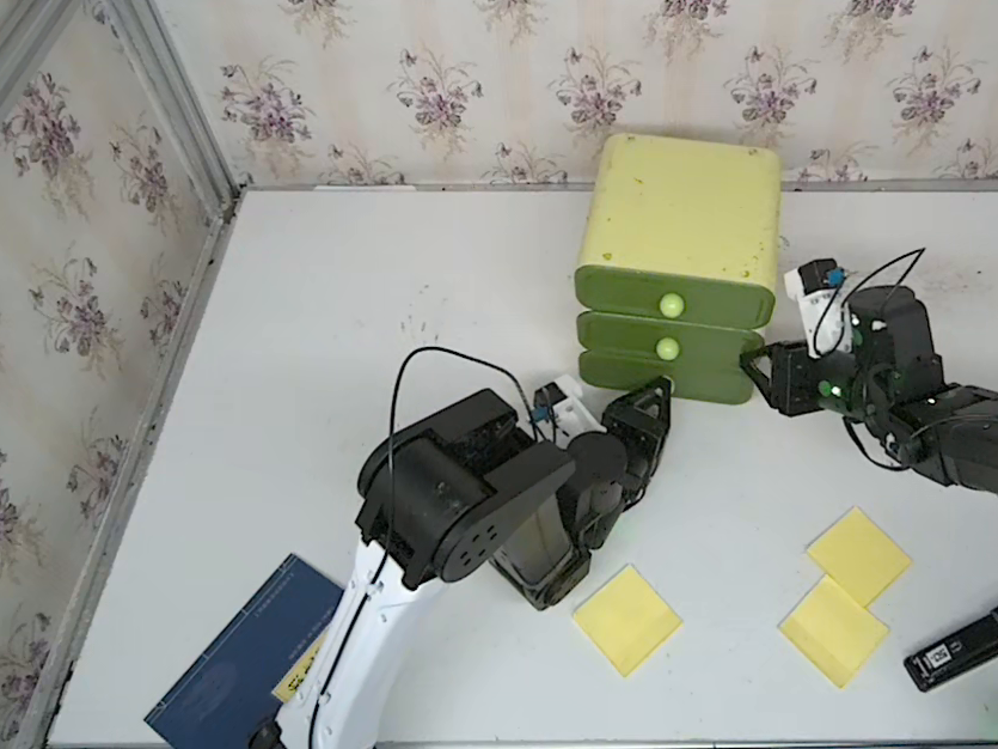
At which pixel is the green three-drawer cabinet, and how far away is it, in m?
(680, 238), 0.883 m
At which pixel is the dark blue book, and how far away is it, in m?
(216, 710), 0.789 m
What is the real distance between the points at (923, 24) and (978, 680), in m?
0.74
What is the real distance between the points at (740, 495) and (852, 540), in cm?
12.2
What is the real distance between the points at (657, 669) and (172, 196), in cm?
84.5
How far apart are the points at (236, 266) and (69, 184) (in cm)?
25.8
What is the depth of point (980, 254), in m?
1.18
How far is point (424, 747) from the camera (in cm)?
89.5
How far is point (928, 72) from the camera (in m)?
1.15
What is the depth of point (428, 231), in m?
1.27
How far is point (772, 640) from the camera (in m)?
0.84
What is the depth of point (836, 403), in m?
0.81
